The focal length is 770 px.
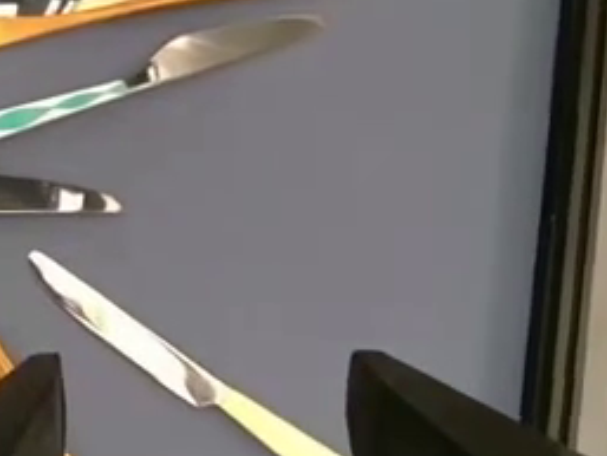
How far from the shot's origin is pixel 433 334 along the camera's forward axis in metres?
0.406

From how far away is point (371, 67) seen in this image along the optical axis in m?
0.405

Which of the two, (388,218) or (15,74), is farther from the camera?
(388,218)

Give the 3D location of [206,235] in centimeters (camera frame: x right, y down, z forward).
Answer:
(-4.4, 0.3, 35.2)

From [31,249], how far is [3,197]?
0.025m

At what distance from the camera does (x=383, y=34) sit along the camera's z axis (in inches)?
16.14

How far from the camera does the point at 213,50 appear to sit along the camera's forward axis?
36.3 centimetres

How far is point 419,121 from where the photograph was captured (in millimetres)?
416

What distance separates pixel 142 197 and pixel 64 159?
0.038m

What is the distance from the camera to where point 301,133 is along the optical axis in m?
0.381

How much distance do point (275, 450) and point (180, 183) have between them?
0.420 ft

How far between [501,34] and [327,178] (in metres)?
0.135

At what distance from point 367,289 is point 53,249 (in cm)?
15.5

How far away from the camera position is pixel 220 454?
0.344 meters

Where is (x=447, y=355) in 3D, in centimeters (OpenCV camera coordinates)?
(6.9, 6.4, 40.8)

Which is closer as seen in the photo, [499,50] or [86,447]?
[86,447]

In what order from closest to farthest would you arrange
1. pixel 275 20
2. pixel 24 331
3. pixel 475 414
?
pixel 475 414 < pixel 24 331 < pixel 275 20

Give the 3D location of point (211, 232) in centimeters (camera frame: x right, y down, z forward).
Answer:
(-4.2, 0.2, 35.3)

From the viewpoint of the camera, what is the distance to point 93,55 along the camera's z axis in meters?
0.335

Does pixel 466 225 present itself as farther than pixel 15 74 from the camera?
Yes

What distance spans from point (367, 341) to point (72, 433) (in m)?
0.150

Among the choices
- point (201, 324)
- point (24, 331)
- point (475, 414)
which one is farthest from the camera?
point (201, 324)

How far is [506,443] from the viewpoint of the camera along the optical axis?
0.268 ft
